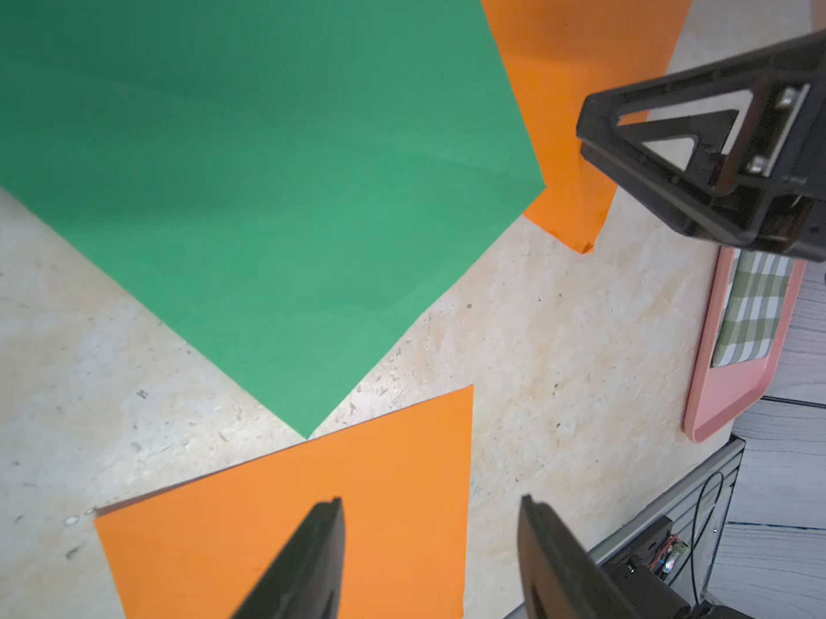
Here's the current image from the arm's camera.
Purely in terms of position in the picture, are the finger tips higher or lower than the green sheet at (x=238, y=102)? lower
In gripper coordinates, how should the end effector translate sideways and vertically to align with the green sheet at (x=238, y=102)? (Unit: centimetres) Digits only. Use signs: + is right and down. [-6.5, -8.0]
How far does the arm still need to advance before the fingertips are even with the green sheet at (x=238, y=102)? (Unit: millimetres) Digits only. 94
